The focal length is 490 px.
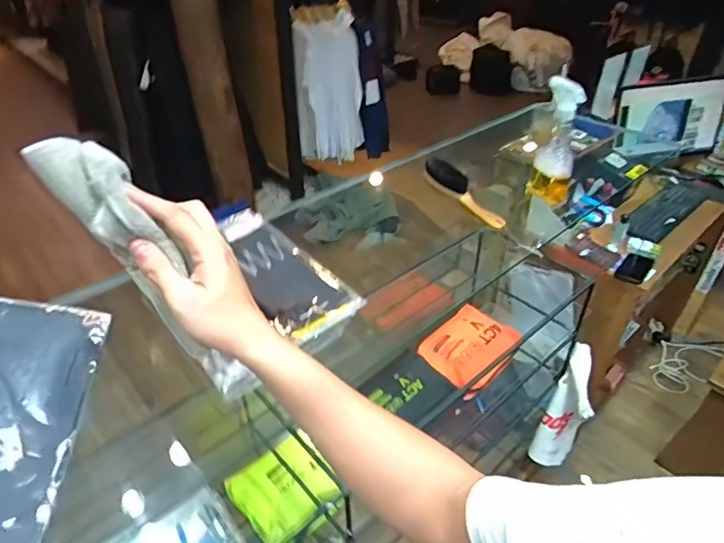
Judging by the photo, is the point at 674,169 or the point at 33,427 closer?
the point at 33,427

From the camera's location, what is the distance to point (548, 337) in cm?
150.8

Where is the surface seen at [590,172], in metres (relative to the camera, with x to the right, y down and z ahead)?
(0.753, -0.326, 1.620)

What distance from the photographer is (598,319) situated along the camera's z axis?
5.021 feet

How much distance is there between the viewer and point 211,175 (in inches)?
105.09

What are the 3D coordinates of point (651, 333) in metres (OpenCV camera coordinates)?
(1.230, 0.263, 2.094)

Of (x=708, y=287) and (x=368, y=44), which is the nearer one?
(x=708, y=287)

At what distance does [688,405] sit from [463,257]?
3.729 feet

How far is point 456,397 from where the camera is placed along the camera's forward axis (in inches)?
50.51

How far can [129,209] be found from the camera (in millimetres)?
366

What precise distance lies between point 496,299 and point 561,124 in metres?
0.826

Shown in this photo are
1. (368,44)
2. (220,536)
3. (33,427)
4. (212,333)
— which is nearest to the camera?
(212,333)

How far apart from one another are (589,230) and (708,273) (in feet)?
2.654

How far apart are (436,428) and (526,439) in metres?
0.314

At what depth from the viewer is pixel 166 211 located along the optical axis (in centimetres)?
38.2

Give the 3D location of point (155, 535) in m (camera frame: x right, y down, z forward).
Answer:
(-0.416, 0.531, 0.986)

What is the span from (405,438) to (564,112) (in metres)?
0.672

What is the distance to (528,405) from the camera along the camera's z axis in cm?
168.1

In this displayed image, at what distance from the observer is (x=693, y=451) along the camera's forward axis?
159.4cm

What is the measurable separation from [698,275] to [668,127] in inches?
26.85

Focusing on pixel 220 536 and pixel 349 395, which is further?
pixel 220 536

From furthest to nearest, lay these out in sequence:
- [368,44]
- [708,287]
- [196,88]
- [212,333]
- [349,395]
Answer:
1. [368,44]
2. [196,88]
3. [708,287]
4. [349,395]
5. [212,333]

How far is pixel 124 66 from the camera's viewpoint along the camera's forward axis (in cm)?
242.8
